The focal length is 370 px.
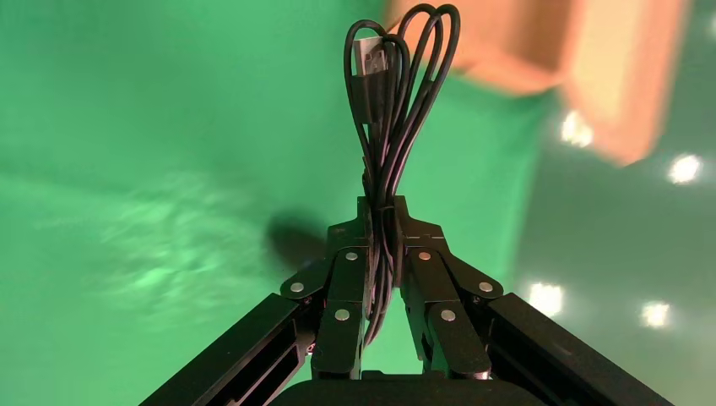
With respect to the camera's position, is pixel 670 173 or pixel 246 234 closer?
pixel 246 234

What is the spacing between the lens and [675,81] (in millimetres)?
501

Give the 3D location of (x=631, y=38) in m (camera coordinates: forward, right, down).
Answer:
(0.467, 0.347, -0.216)

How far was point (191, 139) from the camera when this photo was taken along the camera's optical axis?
309 mm

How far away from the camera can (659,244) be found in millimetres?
519

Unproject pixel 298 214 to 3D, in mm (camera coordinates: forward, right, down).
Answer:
(345, -58, 7)

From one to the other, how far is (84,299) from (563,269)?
0.51 metres

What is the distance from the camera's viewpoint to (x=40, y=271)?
28.2cm

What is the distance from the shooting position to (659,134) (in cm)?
50.0

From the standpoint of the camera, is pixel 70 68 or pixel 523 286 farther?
pixel 523 286

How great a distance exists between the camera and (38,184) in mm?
277

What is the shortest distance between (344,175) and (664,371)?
58.7cm

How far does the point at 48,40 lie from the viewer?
0.27 meters

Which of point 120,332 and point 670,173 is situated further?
point 670,173

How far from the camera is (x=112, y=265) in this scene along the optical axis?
0.978ft

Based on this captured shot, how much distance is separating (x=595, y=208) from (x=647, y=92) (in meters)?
0.17

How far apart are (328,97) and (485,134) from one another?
17.8 centimetres

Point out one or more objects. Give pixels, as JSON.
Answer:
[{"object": "box", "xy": [540, 43]}, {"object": "thin black cable", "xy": [397, 101]}]
